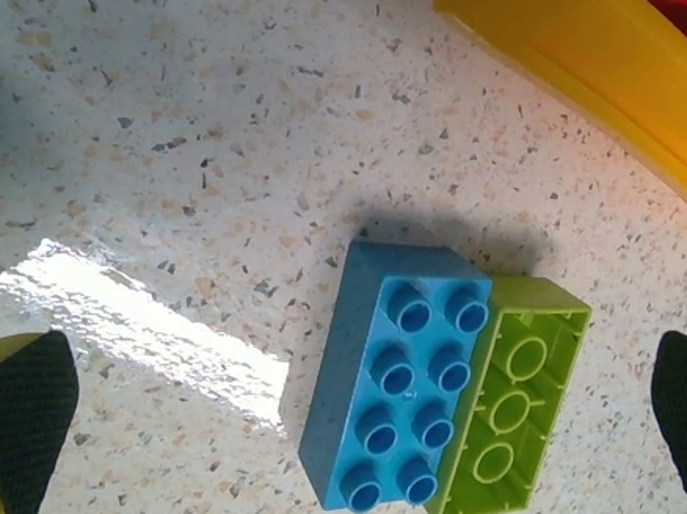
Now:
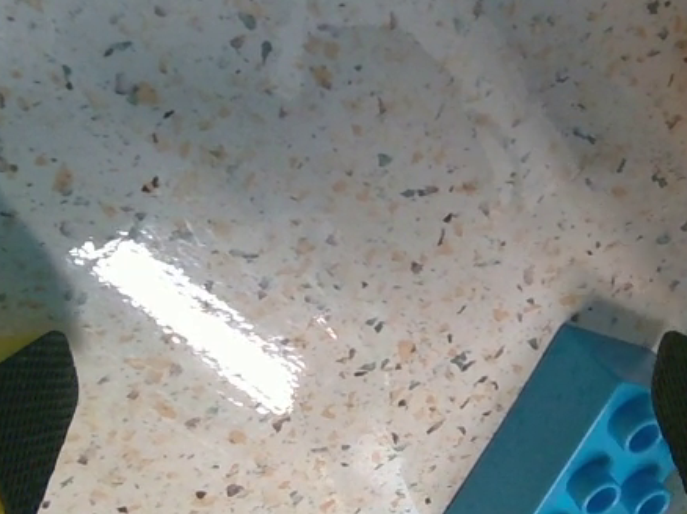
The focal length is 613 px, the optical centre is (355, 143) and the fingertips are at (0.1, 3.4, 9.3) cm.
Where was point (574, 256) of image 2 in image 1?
[342, 177]
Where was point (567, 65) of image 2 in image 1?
[270, 14]
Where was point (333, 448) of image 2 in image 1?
[166, 386]
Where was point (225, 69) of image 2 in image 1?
out of view
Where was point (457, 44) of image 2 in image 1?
[159, 14]
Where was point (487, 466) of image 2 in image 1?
[327, 380]
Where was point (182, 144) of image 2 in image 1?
out of view
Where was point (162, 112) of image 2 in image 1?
out of view
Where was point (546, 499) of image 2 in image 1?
[356, 391]
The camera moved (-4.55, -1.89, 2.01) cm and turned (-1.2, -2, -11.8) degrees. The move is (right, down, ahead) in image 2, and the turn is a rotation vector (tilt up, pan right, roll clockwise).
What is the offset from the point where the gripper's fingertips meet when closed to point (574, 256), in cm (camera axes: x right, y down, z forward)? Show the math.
In image 1: (342, 177)
Lens distortion: small
With the camera's turn undone = (342, 177) rotated by (1.2, 2, 11.8) degrees = (358, 163)
Disparity in x = 358 - 574 = -216 px
Pixels from centre = 358 - 355 = 3 px
Depth = (focal length * move right - pixels from centre * move ahead) / disparity = (613 * (-4.55) - 3 * 2.01) / (-216) = (-2789.15 - 6.03) / (-216) = -2795.18 / (-216) = 12.9 cm
Right of the camera = (x - centre x) * depth / focal length = (574 - 355) * 12.9 / 613 = 4.6 cm
Down from the camera = (y - centre y) * depth / focal length = (256 - 143) * 12.9 / 613 = 2.4 cm
From the fingertips = (right, down, depth) - fingertips = (4.6, 2.4, 12.9) - (0.1, 3.4, 9.3) = (4.5, -1.0, 3.6) cm
Would the fingertips close on that exact spot? no
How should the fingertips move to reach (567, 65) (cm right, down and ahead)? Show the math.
In image 1: (270, 14)
Lens distortion: small
With the camera's turn undone = (270, 14) rotated by (1.2, 2, 11.8) degrees = (321, -11)
Disparity in x = 321 - 567 = -246 px
Pixels from centre = 321 - 355 = -34 px
Depth = (focal length * move right - pixels from centre * move ahead) / disparity = (613 * (-4.55) - (-34) * 2.01) / (-246) = (-2789.15 - (-68.34)) / (-246) = -2720.81 / (-246) = 11.1 cm
Right of the camera = (x - centre x) * depth / focal length = (567 - 355) * 11.1 / 613 = 3.8 cm
Down from the camera = (y - centre y) * depth / focal length = (65 - 143) * 11.1 / 613 = -1.4 cm
From the fingertips = (right, down, depth) - fingertips = (3.8, -1.4, 11.1) - (0.1, 3.4, 9.3) = (3.7, -4.8, 1.8) cm
Would the fingertips close on that exact spot? no
